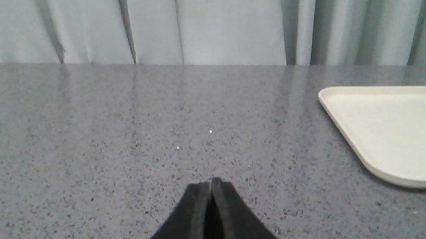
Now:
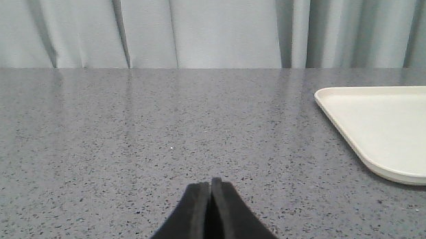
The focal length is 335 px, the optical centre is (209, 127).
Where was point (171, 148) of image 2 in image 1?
[178, 148]
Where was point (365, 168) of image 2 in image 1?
[365, 170]
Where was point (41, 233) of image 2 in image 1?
[55, 231]
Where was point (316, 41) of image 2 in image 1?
[321, 38]
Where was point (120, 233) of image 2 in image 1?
[130, 233]
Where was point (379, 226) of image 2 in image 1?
[377, 228]
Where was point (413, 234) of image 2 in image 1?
[410, 236]
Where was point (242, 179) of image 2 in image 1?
[246, 179]
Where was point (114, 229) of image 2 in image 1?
[124, 228]
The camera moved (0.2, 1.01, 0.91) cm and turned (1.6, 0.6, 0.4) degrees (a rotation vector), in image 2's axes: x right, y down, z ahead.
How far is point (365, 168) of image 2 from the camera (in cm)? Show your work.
Same point in image 1: (365, 170)
Lens distortion: small
With the camera's turn undone = (365, 170) rotated by (-1.6, -0.6, -0.4) degrees = (362, 178)
Disparity in y = 178 - 168 = 10 px
Pixels from centre = 178 - 127 = 51 px
Depth = (focal length × move down - pixels from centre × move ahead) / disparity = (335 × 1.01 - 51 × 0.91) / 10 = (338.35 - 46.41) / 10 = 291.94 / 10 = 29.2 cm
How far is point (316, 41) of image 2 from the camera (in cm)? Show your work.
Same point in image 1: (321, 38)
Lens distortion: small
With the camera's turn undone = (321, 38) rotated by (-1.6, -0.6, -0.4) degrees = (316, 47)
Disparity in y = 47 - 41 = 6 px, too small to triangulate
Depth by eye ≈ 60.4 cm
